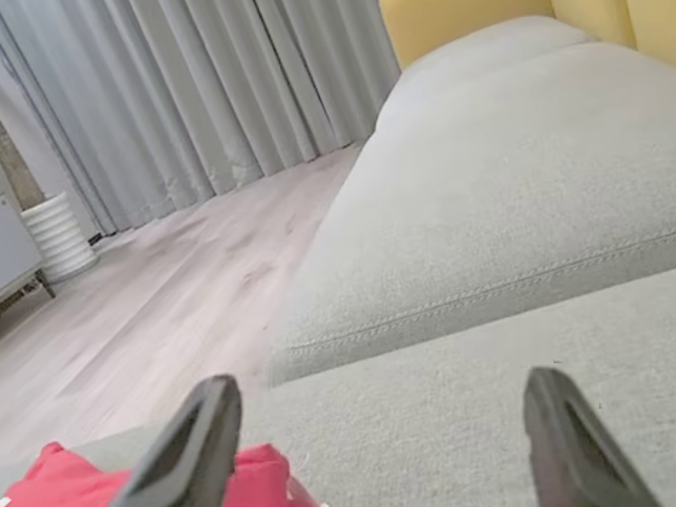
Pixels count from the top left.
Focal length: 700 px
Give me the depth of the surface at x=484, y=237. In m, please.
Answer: 0.638 meters
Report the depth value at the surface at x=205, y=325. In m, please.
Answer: 1.956 meters
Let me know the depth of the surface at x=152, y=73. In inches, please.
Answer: 153.3 inches
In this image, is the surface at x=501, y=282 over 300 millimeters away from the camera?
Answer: yes
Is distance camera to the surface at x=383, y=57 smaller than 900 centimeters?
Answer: yes
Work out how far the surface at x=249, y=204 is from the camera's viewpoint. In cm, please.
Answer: 337.0 centimeters
